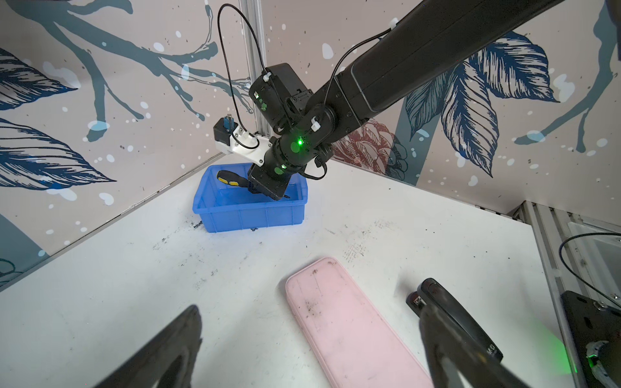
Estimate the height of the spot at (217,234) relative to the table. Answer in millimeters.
0
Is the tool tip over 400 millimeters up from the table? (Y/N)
N
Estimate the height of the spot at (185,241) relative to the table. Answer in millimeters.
0
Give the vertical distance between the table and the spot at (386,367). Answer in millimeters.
29
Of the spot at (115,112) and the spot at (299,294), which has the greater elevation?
spot at (115,112)
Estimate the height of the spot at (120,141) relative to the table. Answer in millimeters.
106
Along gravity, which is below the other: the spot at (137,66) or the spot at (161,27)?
spot at (137,66)
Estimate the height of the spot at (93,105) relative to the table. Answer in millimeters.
176
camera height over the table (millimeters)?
316
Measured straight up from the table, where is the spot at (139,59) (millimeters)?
230
